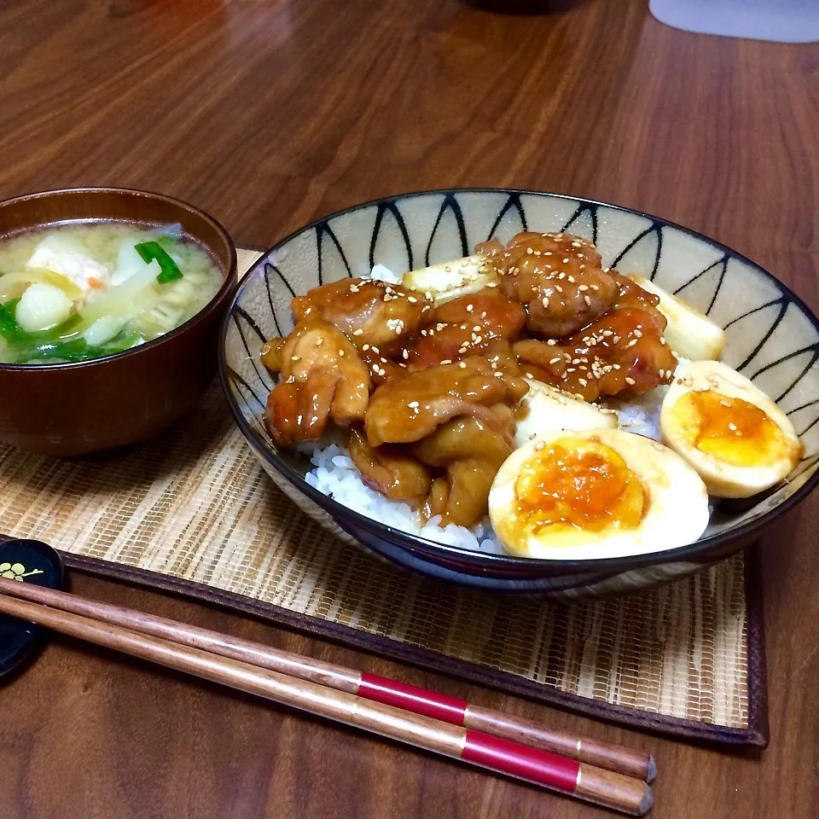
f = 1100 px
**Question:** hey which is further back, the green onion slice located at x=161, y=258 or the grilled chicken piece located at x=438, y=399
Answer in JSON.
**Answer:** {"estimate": "green onion slice"}

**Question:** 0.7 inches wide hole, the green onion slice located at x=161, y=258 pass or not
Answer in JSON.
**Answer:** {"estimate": true}

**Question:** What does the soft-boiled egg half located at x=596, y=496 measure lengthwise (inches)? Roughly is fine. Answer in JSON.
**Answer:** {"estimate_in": 2}

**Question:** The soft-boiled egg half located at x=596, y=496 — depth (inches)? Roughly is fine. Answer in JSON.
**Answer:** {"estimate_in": 11}

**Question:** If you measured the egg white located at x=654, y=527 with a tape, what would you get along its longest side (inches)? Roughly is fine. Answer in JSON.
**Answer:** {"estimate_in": 2}

